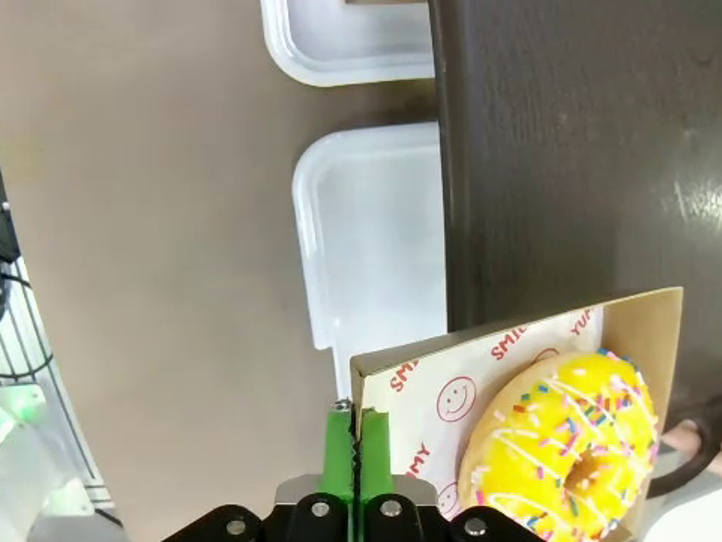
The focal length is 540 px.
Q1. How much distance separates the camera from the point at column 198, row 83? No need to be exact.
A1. Approximately 40cm

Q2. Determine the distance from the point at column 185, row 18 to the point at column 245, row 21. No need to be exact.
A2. Approximately 5cm

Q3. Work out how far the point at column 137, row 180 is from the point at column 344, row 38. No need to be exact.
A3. Approximately 20cm

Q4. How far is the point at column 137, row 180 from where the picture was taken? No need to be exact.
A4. Approximately 42cm

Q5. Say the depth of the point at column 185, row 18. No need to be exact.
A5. Approximately 38cm

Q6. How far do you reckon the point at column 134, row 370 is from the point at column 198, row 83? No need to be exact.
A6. Approximately 27cm

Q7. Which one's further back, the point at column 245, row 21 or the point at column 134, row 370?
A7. The point at column 134, row 370

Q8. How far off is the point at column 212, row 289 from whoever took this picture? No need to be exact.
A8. Approximately 46cm

